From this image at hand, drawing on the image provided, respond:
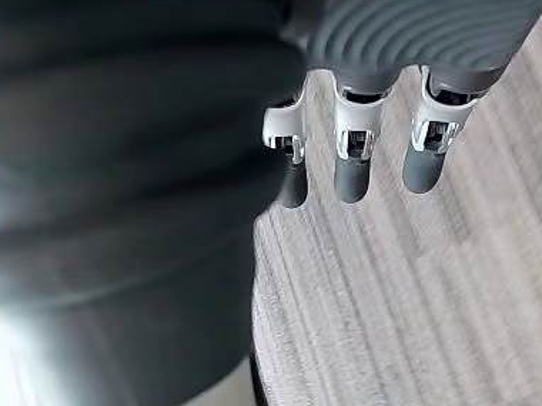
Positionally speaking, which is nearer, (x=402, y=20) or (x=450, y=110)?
(x=402, y=20)

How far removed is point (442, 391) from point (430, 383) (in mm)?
19

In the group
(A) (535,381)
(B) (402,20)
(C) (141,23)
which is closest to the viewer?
(C) (141,23)

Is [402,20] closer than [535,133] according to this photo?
Yes

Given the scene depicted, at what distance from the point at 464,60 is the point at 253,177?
0.058 meters

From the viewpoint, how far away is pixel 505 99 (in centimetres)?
53.8

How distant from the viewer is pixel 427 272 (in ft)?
1.891

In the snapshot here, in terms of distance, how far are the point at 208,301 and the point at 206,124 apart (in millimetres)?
25

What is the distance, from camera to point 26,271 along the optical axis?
0.055 m

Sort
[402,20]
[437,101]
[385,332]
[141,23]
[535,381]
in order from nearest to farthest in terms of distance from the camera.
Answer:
[141,23] → [402,20] → [437,101] → [535,381] → [385,332]

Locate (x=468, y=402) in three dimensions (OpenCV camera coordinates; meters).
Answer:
(0.265, 0.269, 0.538)

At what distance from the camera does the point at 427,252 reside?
0.578 metres

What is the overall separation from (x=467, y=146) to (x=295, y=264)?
313mm

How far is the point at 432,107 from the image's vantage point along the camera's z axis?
0.139 metres

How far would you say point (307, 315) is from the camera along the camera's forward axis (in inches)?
26.58

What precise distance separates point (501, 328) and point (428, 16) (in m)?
0.559

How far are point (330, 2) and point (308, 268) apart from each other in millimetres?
627

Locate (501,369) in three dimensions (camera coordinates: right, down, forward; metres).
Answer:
(0.300, 0.218, 0.520)

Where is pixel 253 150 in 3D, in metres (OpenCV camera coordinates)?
(-0.002, -0.008, 0.065)

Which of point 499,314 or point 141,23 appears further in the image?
point 499,314

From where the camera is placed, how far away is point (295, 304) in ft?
2.258

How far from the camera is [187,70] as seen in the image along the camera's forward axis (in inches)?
2.08

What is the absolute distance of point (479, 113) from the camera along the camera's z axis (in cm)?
55.2
